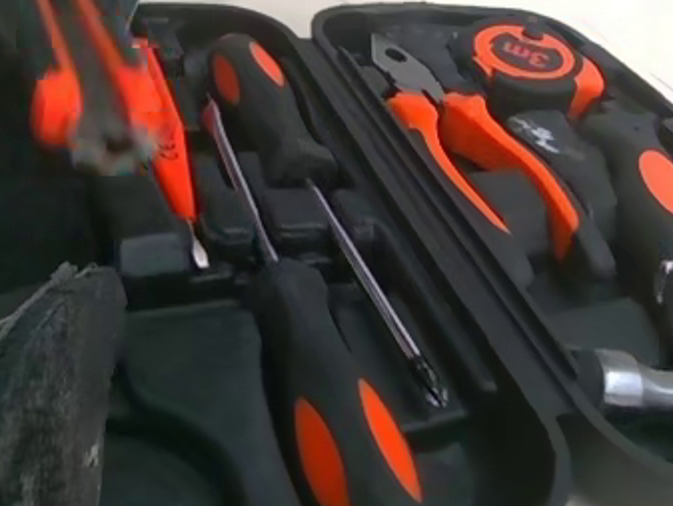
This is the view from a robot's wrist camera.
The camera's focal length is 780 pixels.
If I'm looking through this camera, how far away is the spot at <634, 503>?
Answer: 8.0 inches
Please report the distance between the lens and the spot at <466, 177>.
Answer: 11.0 inches
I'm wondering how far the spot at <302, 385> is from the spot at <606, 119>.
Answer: 7.5 inches
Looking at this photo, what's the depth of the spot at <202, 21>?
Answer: 12.8 inches
